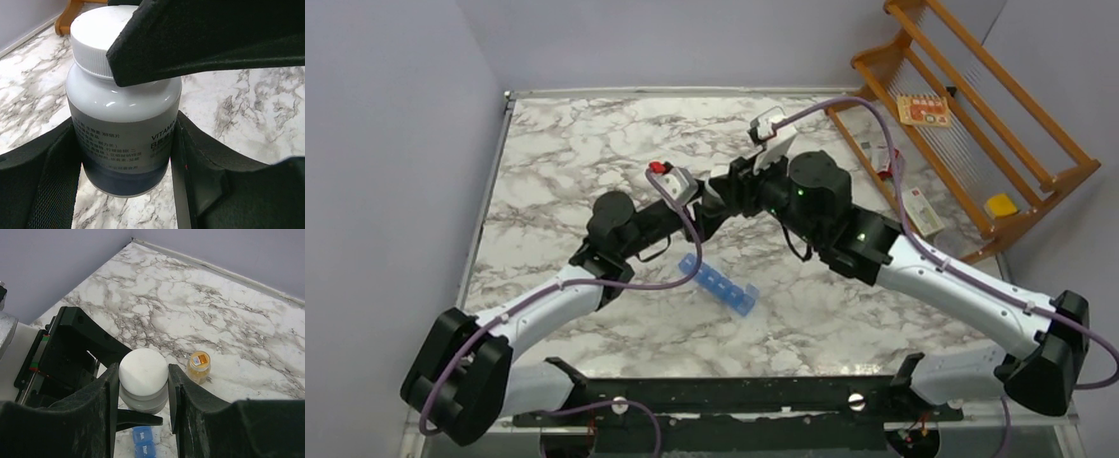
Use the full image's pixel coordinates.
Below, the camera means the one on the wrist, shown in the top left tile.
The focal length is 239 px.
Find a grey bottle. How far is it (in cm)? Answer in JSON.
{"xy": [122, 113], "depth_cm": 8.5}
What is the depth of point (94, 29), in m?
0.09
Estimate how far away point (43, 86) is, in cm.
49.1
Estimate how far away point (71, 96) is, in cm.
9.3
